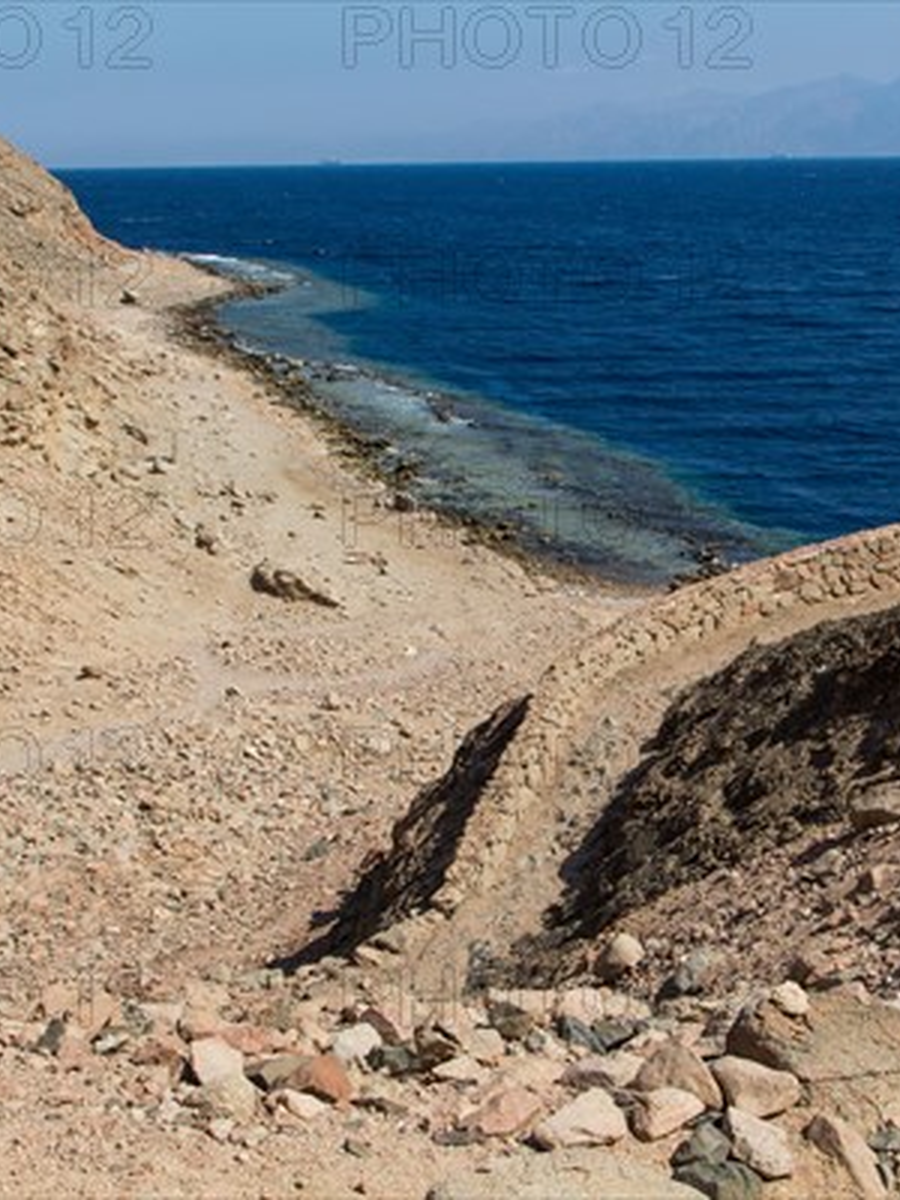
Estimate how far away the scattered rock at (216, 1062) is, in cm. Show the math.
Edges: (187, 1062), (245, 1062)
Actual span ≈ 31.4 cm
Span in pixels = 245 − 187 = 58 px
Focal length ≈ 1760 px
Depth = focal length × actual span / span in pixels = 1760 × 31.4 / 58 = 952.8 cm
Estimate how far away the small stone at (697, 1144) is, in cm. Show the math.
Edges: (671, 1155), (730, 1155)
Actual span ≈ 28.2 cm
Span in pixels = 730 − 671 = 59 px
Depth = focal length × actual span / span in pixels = 1760 × 28.2 / 59 = 841.2 cm
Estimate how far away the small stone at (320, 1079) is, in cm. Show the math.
Edges: (293, 1080), (353, 1081)
Actual span ≈ 31.5 cm
Span in pixels = √((353 − 293)² + (1081 − 1080)²) = 60 px
Depth = focal length × actual span / span in pixels = 1760 × 31.5 / 60 = 924.0 cm
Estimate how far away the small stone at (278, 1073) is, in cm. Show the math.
Edges: (248, 1070), (308, 1061)
Actual span ≈ 31.9 cm
Span in pixels = √((308 − 248)² + (1070 − 1061)²) = 61 px
Depth = focal length × actual span / span in pixels = 1760 × 31.9 / 61 = 920.4 cm
